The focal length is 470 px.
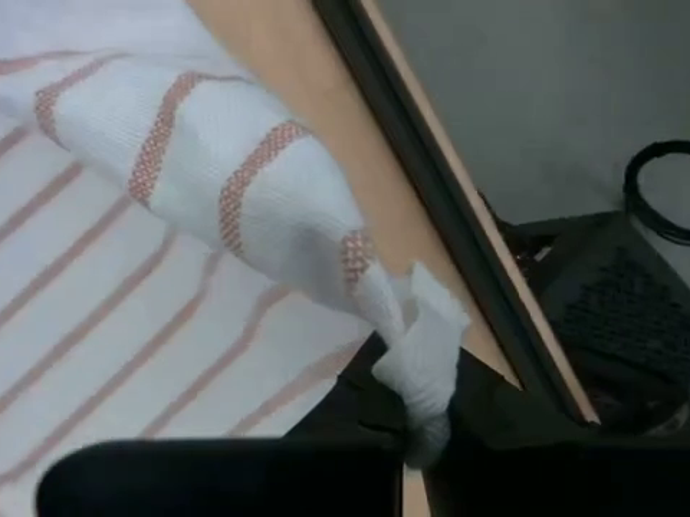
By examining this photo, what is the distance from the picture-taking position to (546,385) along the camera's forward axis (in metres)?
0.262

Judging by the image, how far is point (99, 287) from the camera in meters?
0.248

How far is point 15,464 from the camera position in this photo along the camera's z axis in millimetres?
251

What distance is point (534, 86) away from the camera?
112.6 cm

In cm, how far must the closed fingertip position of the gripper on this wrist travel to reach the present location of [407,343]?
2.0

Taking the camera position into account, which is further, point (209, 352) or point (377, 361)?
point (209, 352)

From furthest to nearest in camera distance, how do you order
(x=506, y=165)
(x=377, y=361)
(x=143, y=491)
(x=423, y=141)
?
(x=506, y=165), (x=423, y=141), (x=377, y=361), (x=143, y=491)

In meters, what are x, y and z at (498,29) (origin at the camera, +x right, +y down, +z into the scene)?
(0.374, -0.559, 1.116)

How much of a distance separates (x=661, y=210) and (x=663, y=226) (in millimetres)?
48

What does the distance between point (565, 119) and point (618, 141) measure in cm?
15.4

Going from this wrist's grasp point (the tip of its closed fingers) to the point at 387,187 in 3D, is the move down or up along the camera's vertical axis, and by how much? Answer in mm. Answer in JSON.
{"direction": "up", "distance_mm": 59}

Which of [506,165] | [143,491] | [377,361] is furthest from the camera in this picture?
[506,165]

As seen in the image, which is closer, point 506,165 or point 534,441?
point 534,441

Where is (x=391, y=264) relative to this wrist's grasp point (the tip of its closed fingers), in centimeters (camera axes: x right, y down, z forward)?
(1.3, -1.5, 15.6)

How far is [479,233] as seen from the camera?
252mm

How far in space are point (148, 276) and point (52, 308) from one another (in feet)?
0.174

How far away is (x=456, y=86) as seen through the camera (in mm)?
1106

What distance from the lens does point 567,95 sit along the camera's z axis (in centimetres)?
113.5

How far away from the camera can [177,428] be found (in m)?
0.256

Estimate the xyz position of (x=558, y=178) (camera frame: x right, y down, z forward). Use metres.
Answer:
(0.536, -0.200, 1.143)

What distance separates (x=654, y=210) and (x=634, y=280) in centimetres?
70.0

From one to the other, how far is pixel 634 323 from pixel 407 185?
18.72 inches

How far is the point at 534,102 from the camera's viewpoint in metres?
1.127

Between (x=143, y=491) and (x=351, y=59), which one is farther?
(x=351, y=59)

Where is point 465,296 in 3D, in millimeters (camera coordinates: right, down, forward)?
(70, 22, 267)

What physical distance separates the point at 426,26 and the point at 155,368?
108.0 centimetres

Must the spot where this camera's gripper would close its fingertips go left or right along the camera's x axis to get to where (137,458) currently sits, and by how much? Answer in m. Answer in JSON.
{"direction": "left", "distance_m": 0.029}
